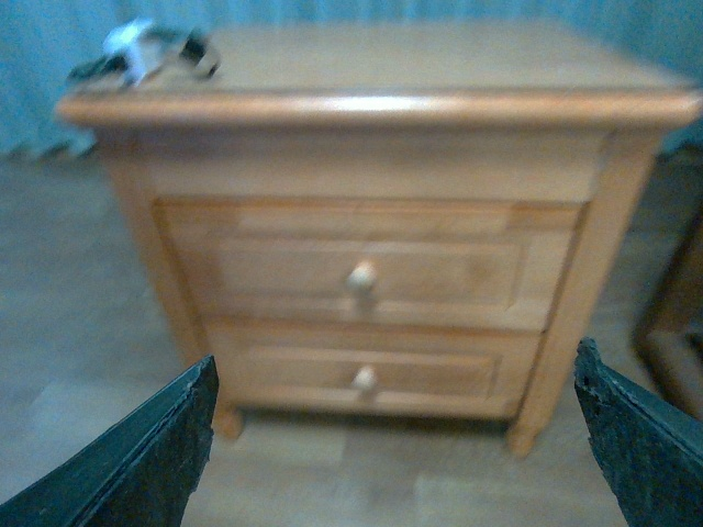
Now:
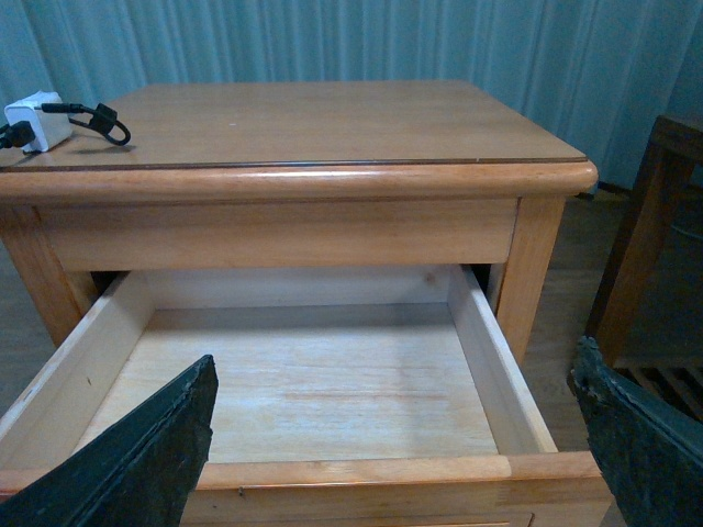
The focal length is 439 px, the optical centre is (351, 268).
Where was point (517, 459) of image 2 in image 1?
hidden
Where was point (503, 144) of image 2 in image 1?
[596, 76]
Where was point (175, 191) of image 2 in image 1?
[262, 118]
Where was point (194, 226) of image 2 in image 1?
[277, 156]
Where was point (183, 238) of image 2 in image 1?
[266, 168]
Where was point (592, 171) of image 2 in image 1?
[699, 102]
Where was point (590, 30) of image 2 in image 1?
out of view
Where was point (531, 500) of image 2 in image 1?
hidden
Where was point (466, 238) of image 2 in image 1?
[548, 175]
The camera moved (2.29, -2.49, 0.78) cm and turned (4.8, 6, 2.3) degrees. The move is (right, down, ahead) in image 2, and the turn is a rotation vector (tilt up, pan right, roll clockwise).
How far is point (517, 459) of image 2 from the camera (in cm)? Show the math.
In image 1: hidden, so can't triangulate
Estimated depth ≈ 21.8 cm
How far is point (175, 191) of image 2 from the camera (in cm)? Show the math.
In image 1: (262, 118)
Lens distortion: small
With the camera's turn undone = (262, 118) rotated by (-4.8, -6, -2.3) degrees = (210, 159)
Shift in x = 210 - 175 = 35 px
Pixels from centre = 210 - 351 = -141 px
Depth = (focal length · move right - pixels from centre · move ahead) / shift = (439 · 2.29 - (-141) · 0.78) / 35 = (1005.31 - (-109.98)) / 35 = 1115.29 / 35 = 31.9 cm
